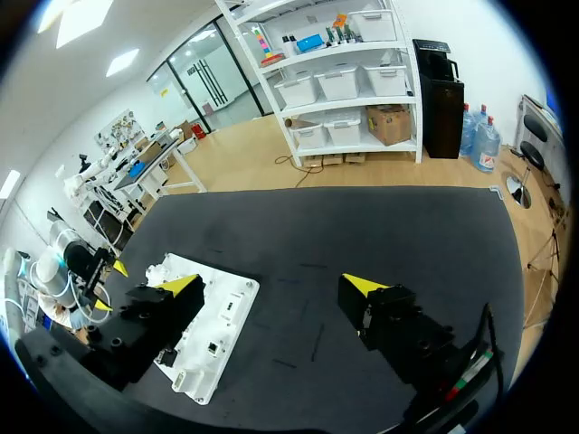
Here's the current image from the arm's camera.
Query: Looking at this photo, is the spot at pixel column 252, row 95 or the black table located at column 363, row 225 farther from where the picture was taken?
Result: the spot at pixel column 252, row 95
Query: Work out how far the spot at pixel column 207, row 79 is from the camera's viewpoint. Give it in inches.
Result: 103.0 inches
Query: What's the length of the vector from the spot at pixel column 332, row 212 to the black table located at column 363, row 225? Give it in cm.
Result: 6.7 centimeters
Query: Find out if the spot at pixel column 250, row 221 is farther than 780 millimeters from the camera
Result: no
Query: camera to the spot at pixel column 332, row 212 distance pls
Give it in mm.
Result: 348 millimeters
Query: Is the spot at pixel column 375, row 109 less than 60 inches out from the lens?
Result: yes
